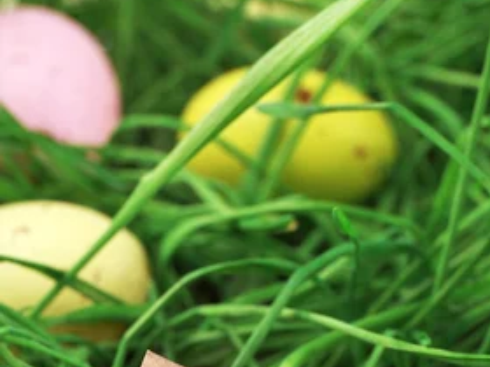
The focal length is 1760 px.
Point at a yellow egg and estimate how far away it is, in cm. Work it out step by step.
Position in the image: (317, 142)
Edge pixels: (182, 119), (396, 154)
Apparent size = √((396 - 182)² + (154 - 119)²) = 217 px
Actual size ≈ 3.5 cm
Depth = focal length · actual size / apparent size = 1760 · 3.5 / 217 = 28.4 cm
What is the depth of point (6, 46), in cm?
29.3
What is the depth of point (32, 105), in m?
0.288
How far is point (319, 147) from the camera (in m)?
0.280
